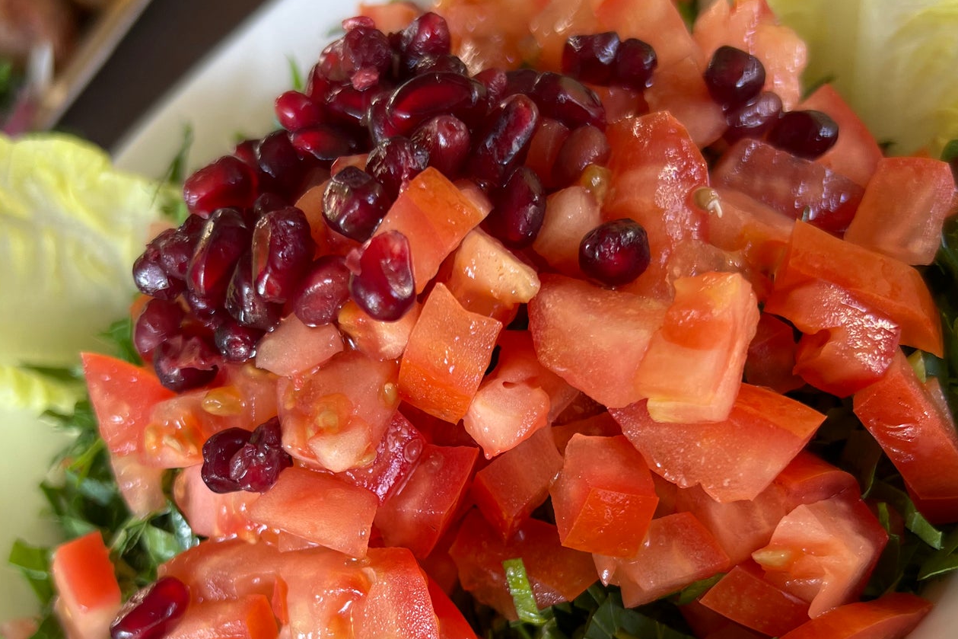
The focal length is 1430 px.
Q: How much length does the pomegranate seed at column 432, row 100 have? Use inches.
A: 0.4 inches
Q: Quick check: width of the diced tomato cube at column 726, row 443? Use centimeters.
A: 1.4 centimeters
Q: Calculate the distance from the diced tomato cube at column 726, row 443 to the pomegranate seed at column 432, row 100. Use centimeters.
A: 5.2 centimeters
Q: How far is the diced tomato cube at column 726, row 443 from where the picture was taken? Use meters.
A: 0.161 meters
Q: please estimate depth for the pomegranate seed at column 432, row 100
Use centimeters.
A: 16.6 centimeters
